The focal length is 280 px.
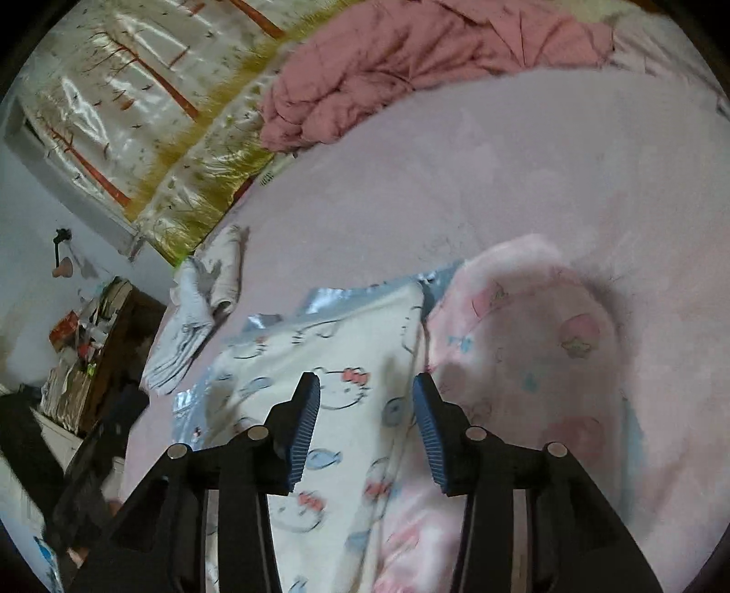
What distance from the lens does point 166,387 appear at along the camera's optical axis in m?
0.463

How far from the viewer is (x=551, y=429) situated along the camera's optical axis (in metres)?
0.090

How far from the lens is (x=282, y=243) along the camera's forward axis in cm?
44.4

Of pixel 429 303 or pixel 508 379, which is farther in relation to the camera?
pixel 429 303

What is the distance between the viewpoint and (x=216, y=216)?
1.001 metres

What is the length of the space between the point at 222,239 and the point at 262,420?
50.8 cm

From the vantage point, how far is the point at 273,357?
0.727 feet

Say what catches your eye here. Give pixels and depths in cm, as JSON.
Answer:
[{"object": "pink bed", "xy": [525, 183], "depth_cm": 19.8}]

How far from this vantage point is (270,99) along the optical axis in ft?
1.951

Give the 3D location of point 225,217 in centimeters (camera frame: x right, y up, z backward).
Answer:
(-56.5, 36.2, -99.7)

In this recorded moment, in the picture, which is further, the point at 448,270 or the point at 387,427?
the point at 448,270

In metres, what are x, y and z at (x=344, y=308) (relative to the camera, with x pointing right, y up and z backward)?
(-0.017, -0.001, -0.232)

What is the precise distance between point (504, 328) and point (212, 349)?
1.462 ft

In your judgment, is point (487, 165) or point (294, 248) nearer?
point (487, 165)

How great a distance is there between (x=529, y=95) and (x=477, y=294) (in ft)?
1.115

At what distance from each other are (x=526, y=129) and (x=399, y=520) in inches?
14.12

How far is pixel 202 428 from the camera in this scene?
309mm

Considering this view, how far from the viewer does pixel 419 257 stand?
23.5 cm
